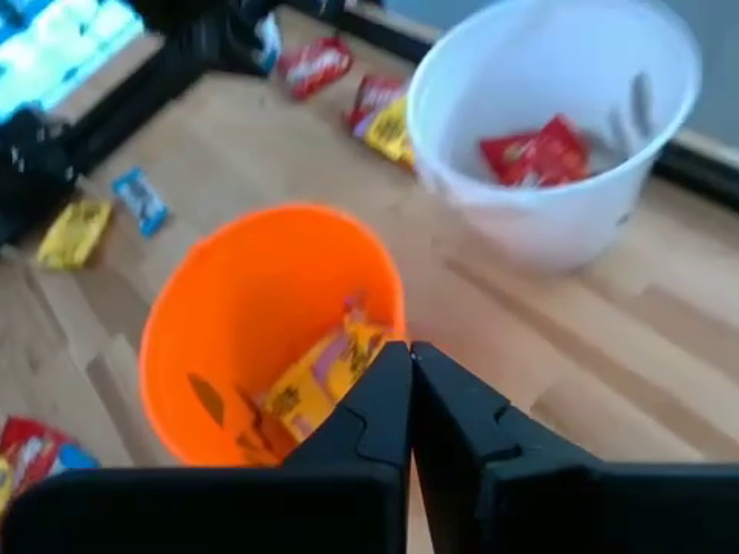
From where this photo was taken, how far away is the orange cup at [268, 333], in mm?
345 millimetres.
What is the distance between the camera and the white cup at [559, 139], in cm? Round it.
About 34 centimetres from the camera.
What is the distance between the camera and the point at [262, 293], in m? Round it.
The camera is 0.33 metres from the point at [262, 293].
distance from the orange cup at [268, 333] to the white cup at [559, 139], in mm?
~238 millimetres
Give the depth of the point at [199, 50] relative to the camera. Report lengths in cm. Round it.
Its depth is about 36 centimetres.
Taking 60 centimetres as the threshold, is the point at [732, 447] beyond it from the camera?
No.
